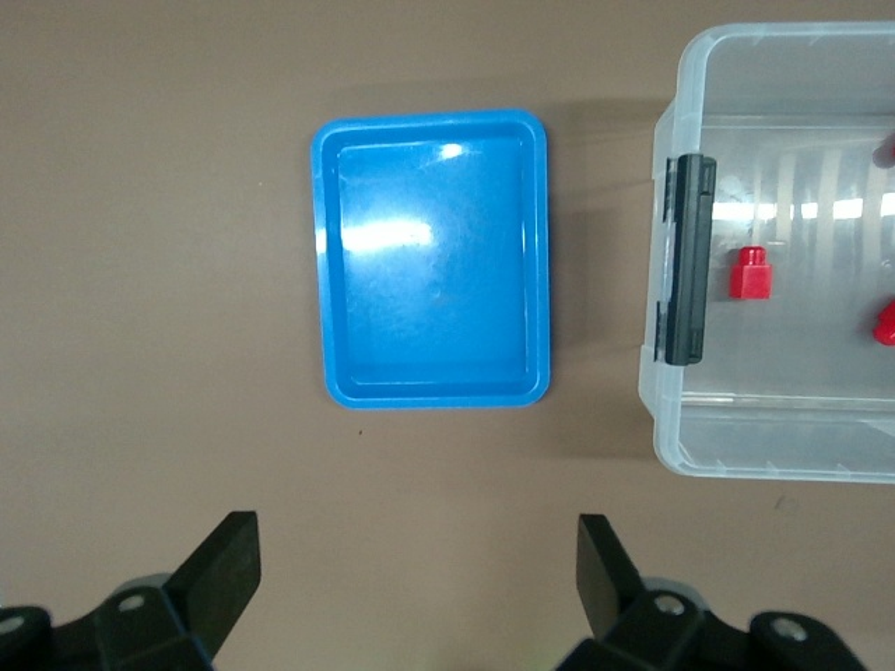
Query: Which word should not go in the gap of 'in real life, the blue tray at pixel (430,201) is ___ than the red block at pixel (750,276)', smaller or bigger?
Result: smaller
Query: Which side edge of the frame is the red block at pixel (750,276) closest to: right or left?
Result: right
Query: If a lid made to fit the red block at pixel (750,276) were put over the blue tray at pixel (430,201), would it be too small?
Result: yes
